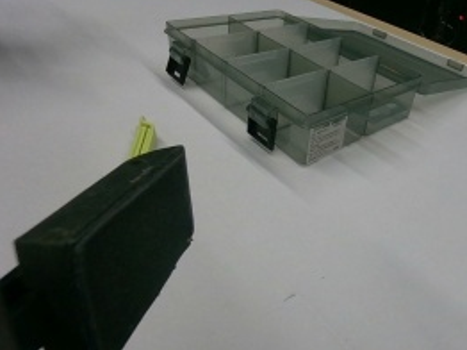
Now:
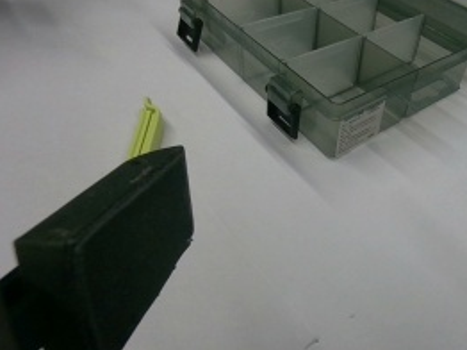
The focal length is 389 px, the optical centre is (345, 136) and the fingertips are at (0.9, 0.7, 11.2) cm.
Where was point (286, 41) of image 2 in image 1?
[262, 76]
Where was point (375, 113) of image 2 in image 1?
[339, 127]
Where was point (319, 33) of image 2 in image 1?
[291, 69]
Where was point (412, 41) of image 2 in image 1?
[370, 76]
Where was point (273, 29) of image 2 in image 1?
[251, 64]
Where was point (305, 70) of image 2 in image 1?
[281, 93]
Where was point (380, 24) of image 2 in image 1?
[343, 62]
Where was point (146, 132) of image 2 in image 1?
[142, 144]
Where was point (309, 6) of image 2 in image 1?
[282, 47]
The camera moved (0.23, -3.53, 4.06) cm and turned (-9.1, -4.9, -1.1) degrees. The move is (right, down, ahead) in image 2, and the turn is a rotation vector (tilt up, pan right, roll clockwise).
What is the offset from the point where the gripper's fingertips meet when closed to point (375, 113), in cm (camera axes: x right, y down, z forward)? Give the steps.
In image 1: (339, 127)
Lens distortion: small
With the camera's turn undone = (339, 127) rotated by (9.1, 4.9, 1.1) degrees = (373, 65)
Parallax in y = 65 - 113 = -48 px
Pixels from centre = 65 - 136 = -71 px
Depth = (focal length * move down - pixels from centre * move ahead) / parallax = (389 * (-3.53) - (-71) * 4.06) / (-48) = (-1373.17 - (-288.26)) / (-48) = -1084.91 / (-48) = 22.6 cm
Right of the camera = (x - centre x) * depth / focal length = (375 - 345) * 22.6 / 389 = 1.7 cm
Down from the camera = (y - centre y) * depth / focal length = (113 - 136) * 22.6 / 389 = -1.3 cm
Offset = (right, down, depth) - fingertips = (1.7, -1.3, 22.6) - (0.9, 0.7, 11.2) = (0.8, -2.0, 11.4) cm
Between the fingers? no
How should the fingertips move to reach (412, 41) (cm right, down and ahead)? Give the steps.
In image 1: (370, 76)
Lens distortion: small
With the camera's turn undone = (370, 76) rotated by (9.1, 4.9, 1.1) degrees = (407, 11)
Parallax in y = 11 - 41 = -30 px
Pixels from centre = 11 - 136 = -125 px
Depth = (focal length * move down - pixels from centre * move ahead) / parallax = (389 * (-3.53) - (-125) * 4.06) / (-30) = (-1373.17 - (-507.5)) / (-30) = -865.67 / (-30) = 28.9 cm
Right of the camera = (x - centre x) * depth / focal length = (412 - 345) * 28.9 / 389 = 5.0 cm
Down from the camera = (y - centre y) * depth / focal length = (41 - 136) * 28.9 / 389 = -7.1 cm
Offset = (right, down, depth) - fingertips = (5.0, -7.1, 28.9) - (0.9, 0.7, 11.2) = (4.1, -7.8, 17.7) cm
Between the fingers? no
